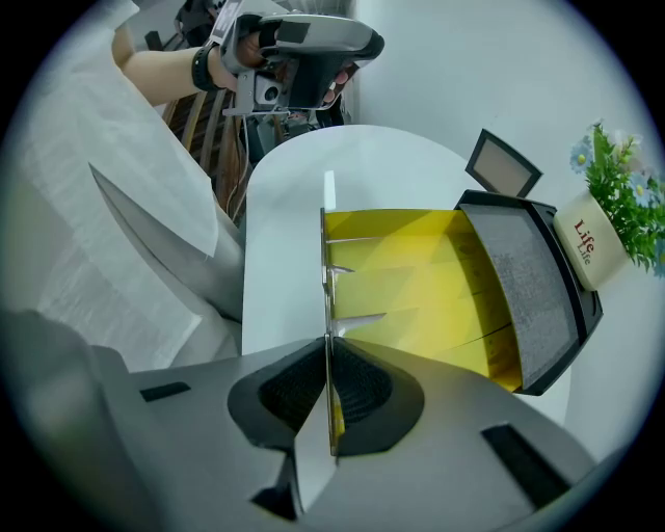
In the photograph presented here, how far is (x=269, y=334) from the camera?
0.164 meters

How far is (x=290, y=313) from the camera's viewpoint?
173mm

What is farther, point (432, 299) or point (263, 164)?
point (263, 164)

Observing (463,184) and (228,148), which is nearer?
(463,184)

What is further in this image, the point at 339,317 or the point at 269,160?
the point at 269,160

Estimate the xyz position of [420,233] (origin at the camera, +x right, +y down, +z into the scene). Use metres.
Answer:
(0.109, -0.038, 0.179)

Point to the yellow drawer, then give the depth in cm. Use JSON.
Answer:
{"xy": [416, 280], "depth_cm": 15.9}

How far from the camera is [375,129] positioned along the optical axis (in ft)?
1.300

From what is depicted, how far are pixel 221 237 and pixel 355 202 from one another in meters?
0.250

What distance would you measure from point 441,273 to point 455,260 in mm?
31

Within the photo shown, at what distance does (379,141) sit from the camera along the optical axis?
0.350 m

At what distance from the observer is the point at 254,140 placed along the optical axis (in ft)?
4.118

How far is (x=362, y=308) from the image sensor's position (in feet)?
0.508

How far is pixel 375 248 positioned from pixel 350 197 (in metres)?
0.120

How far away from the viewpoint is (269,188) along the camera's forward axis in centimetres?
28.4

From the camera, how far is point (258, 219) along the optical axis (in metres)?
0.246

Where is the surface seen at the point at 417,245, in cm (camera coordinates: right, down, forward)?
(10.2, -2.2, 17.6)

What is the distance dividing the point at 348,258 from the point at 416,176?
24.8 cm
